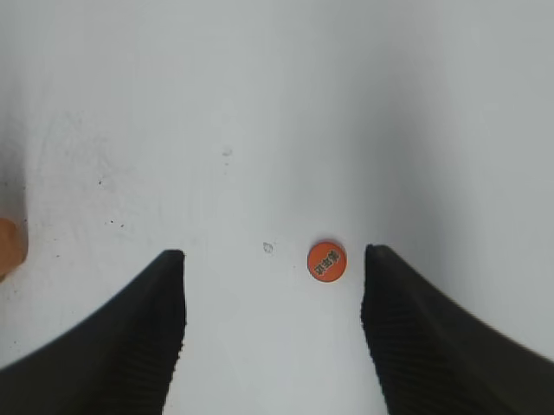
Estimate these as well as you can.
1. Planning a pinch grasp on the cap at (326, 262): how wide is it? (Unit: inches) No need to be exact.
roughly 1 in
2. I want to know how far the bottle at (8, 247) is from the cap at (326, 262). (Unit: inches) No need to be exact.
Best guess: 10 in.
